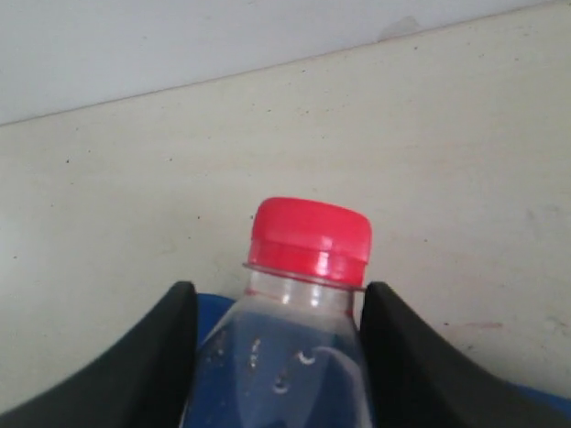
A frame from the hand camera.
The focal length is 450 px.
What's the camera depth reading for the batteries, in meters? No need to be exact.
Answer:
not in frame
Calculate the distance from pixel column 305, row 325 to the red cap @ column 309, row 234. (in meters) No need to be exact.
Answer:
0.02
